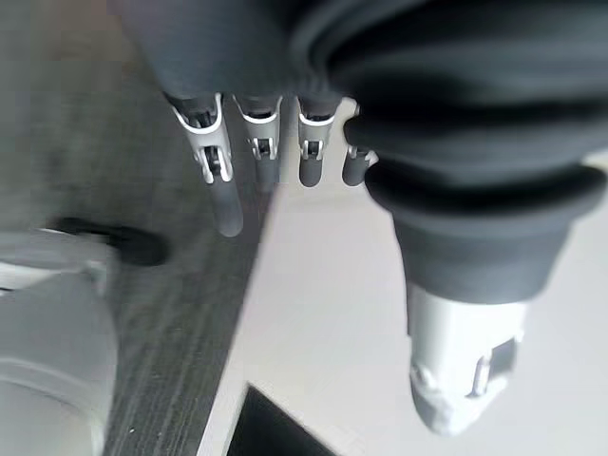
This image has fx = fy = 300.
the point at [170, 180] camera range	61.6 cm.
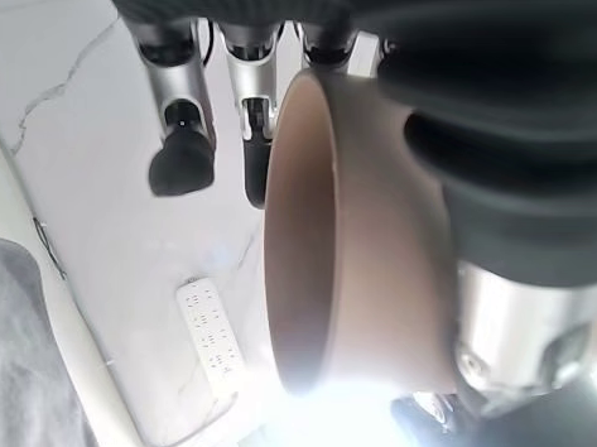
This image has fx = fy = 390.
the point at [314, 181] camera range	15.0 cm.
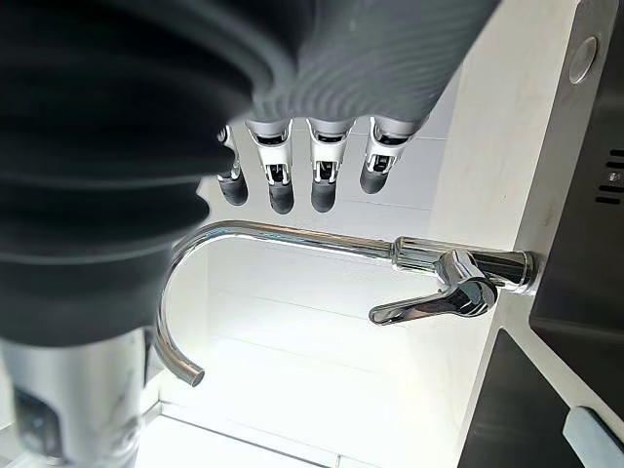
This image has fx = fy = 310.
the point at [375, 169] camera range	15.9 cm.
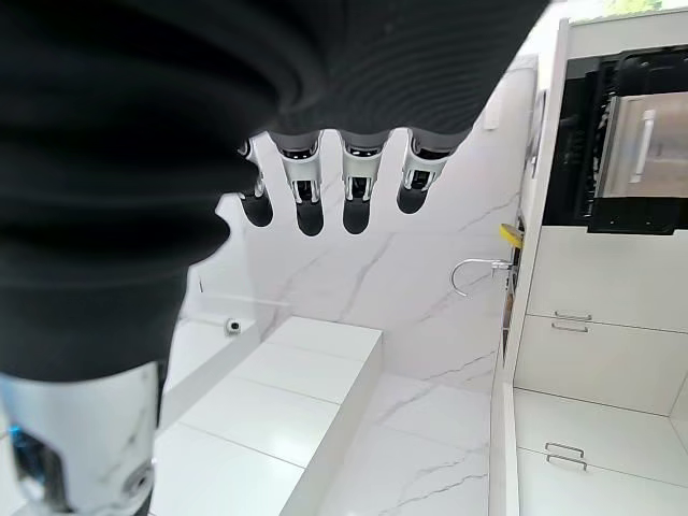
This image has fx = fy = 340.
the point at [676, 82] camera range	89.9 cm.
